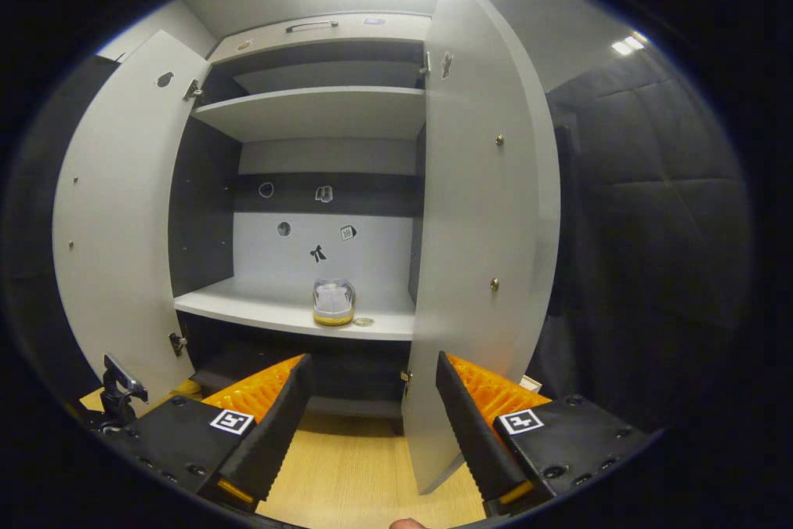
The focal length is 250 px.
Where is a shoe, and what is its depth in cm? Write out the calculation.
Pixel: (331, 291)
Opposite edges: (314, 302), (353, 302)
Size in pixels = 353 - 314 = 39 px
Actual size ≈ 6.3 cm
Depth = focal length · actual size / size in pixels = 250 · 6.3 / 39 = 40.4 cm
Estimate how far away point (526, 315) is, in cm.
10.1
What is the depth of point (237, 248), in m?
0.629
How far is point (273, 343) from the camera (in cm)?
60.3
